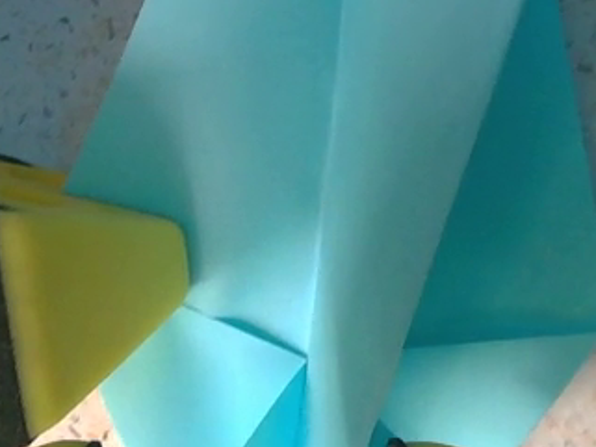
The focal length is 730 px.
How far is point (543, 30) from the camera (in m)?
0.105
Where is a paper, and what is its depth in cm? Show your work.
Location: (320, 52)
Edges: (131, 207), (589, 188)
Apparent span = √((589 − 131)² + (207 − 188)²) = 458 px
True span ≈ 7.4 cm
Depth = focal length × true span / apparent span = 730 × 7.4 / 458 = 11.8 cm
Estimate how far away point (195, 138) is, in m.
0.124
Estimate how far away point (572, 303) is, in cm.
10.9
